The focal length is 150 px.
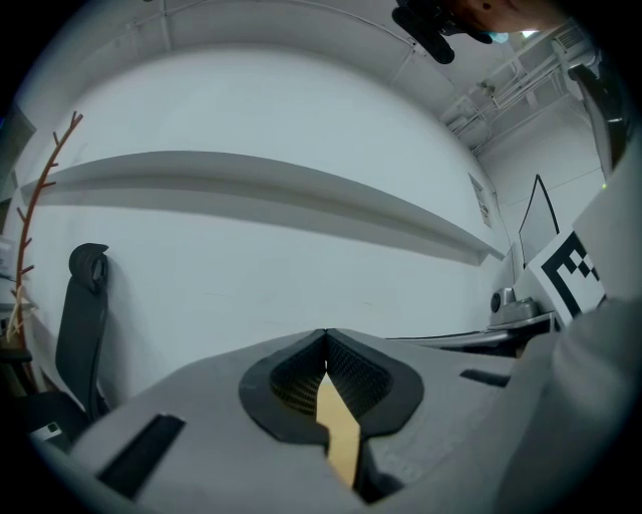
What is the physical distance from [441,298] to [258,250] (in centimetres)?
109.9

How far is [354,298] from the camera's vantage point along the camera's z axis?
0.62 metres

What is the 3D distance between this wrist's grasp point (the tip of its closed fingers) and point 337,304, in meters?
0.51

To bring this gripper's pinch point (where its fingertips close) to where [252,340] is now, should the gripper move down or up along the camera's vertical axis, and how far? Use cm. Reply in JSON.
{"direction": "down", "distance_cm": 24.4}

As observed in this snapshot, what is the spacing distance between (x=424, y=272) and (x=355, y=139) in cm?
80.7

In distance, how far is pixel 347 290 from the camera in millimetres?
617

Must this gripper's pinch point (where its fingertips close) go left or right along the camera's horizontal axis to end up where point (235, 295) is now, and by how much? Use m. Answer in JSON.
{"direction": "left", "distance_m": 0.312}

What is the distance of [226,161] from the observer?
0.42 meters

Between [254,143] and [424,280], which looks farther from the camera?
[424,280]

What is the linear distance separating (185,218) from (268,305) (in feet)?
1.54

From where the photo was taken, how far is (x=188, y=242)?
45.1cm

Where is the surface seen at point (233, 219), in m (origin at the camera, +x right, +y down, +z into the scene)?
(-0.338, -0.142, 0.520)

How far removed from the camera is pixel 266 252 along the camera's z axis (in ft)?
1.78

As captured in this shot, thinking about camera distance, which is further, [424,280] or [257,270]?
[424,280]

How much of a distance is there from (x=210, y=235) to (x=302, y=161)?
42.6cm

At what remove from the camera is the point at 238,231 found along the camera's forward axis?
0.52 metres

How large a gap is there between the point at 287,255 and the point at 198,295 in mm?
358

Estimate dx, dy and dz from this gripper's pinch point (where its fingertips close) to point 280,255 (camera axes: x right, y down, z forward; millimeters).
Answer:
(-164, -58, 446)

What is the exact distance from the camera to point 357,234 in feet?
2.24

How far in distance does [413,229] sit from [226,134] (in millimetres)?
1024

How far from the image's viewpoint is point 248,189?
1.819 feet

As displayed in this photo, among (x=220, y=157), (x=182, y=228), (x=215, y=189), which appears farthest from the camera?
(x=215, y=189)

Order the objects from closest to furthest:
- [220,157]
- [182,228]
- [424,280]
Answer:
[220,157], [182,228], [424,280]

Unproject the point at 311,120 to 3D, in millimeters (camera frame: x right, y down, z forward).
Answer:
(-46, -583, 521)

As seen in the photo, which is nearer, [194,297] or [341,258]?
[194,297]

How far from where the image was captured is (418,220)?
2.474ft

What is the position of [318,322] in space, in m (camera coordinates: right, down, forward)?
(-0.014, 0.255, 0.555)
